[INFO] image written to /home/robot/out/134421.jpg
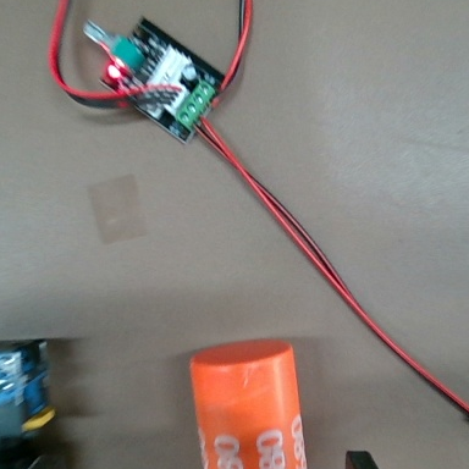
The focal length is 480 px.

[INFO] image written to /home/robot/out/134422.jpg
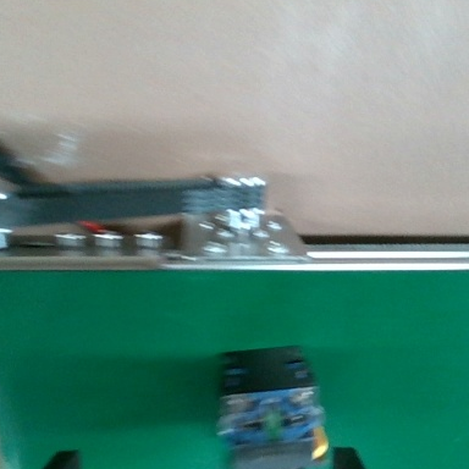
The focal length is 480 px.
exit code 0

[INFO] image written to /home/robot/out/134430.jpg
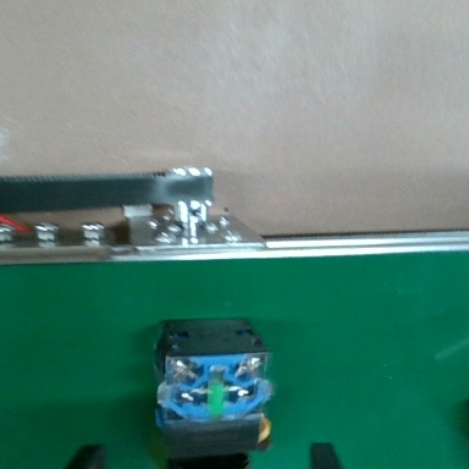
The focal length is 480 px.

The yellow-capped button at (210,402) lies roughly 1.0 inches from the fingertips.
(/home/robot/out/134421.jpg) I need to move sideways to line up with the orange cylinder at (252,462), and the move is 0.6 inches right.
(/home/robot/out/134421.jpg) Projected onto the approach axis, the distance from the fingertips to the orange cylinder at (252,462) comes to 1.0 inches.
